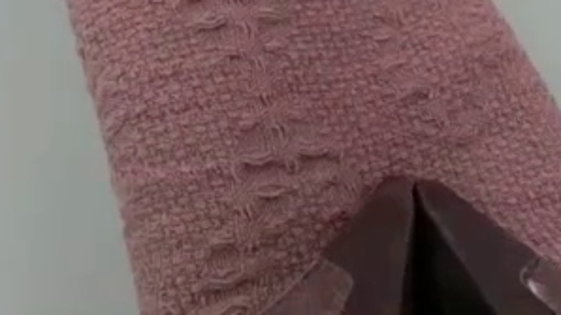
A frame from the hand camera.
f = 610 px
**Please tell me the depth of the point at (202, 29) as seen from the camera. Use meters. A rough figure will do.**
About 0.11 m

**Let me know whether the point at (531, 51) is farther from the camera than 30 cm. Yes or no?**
No

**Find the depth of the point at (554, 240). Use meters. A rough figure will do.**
About 0.10 m

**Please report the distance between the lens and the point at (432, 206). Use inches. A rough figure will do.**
About 4 in

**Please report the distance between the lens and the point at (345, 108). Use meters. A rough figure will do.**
About 0.11 m

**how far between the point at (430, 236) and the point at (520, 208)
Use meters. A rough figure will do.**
About 0.02 m

